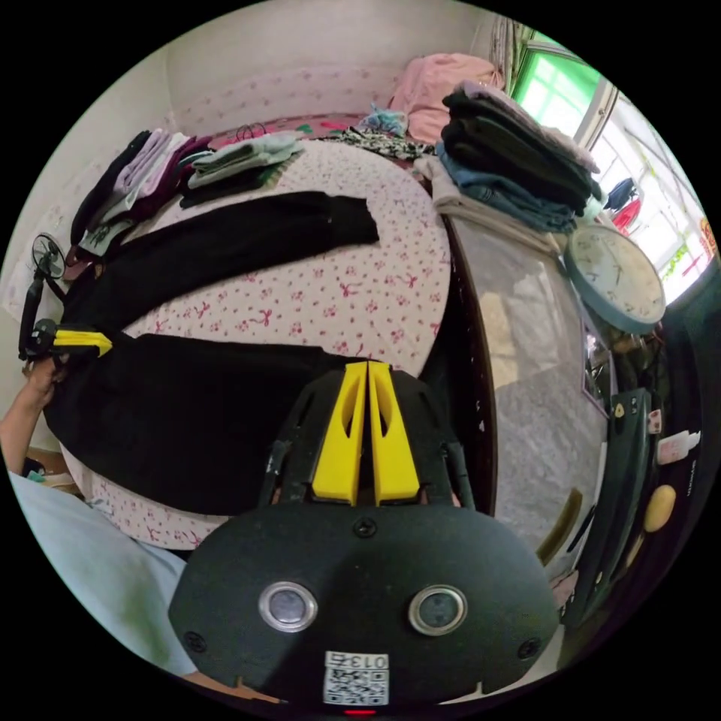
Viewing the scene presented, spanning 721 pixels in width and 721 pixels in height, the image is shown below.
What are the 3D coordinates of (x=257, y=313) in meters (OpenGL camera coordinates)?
(-0.141, 0.070, -0.260)

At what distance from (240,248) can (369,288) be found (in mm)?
218

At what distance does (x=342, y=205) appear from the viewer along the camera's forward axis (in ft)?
1.006

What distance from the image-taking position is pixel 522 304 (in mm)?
273

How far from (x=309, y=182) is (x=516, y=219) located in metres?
0.473

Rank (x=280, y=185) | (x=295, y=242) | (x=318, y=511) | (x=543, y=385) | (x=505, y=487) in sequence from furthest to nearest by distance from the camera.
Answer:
(x=280, y=185), (x=295, y=242), (x=543, y=385), (x=505, y=487), (x=318, y=511)

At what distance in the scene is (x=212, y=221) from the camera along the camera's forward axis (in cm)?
29.3

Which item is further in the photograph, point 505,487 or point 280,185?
point 280,185

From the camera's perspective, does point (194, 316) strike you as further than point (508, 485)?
Yes

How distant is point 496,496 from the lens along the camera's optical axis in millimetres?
186

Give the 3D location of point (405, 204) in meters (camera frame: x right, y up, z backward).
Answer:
(0.093, 0.342, -0.366)

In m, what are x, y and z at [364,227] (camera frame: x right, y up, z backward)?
(0.004, 0.220, -0.295)

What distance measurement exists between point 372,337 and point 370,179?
1.469ft

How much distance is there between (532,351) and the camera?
0.812 ft

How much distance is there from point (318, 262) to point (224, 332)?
0.558ft

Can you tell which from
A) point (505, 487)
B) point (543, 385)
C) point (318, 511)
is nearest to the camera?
point (318, 511)

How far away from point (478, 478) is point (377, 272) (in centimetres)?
32.0

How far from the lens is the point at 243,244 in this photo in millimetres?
273

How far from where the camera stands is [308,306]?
0.878 feet

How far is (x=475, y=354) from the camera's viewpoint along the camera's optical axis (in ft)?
0.882

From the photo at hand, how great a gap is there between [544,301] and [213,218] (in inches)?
25.61

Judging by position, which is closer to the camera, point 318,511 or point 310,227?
point 318,511

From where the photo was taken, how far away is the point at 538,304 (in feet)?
0.916
